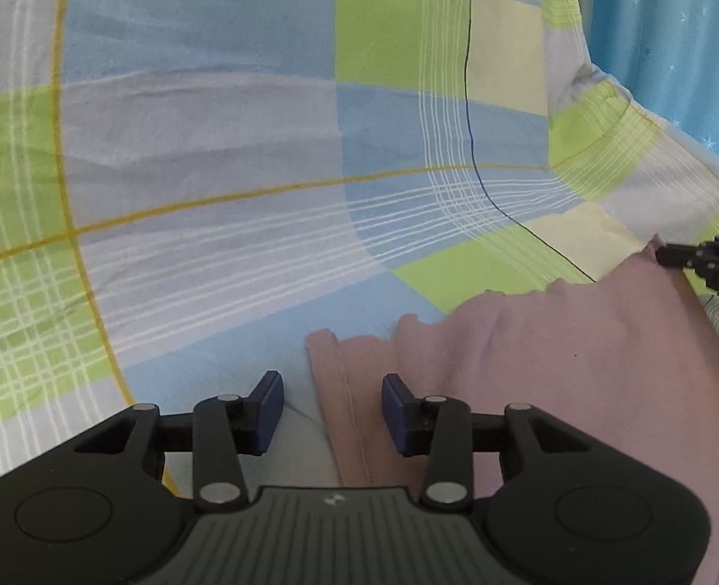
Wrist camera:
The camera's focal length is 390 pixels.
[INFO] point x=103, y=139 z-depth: 13.7 cm
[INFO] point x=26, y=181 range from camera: 11.5 cm
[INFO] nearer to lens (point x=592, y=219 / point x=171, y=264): Point x=171, y=264
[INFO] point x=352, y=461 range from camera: 14.1 cm
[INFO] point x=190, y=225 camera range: 18.7 cm
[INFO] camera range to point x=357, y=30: 22.4 cm
